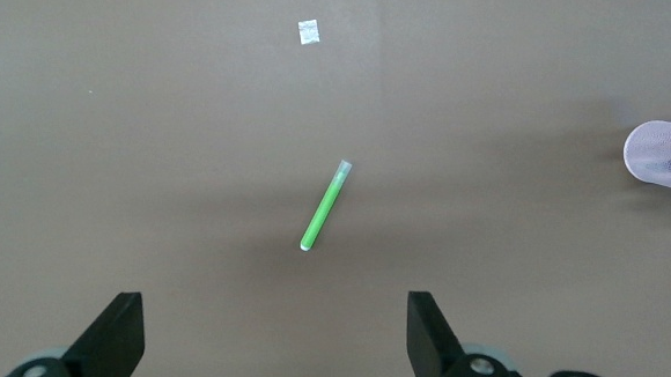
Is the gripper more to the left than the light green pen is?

yes

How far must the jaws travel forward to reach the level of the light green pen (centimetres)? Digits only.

42.3

